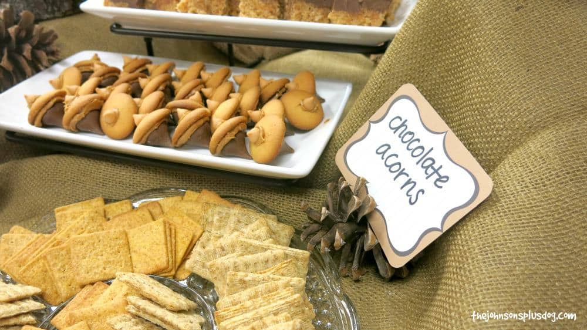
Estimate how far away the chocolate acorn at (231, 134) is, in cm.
39.0
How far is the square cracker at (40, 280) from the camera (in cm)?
35.2
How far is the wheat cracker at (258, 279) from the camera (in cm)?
32.4
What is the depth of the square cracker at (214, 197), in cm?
38.9
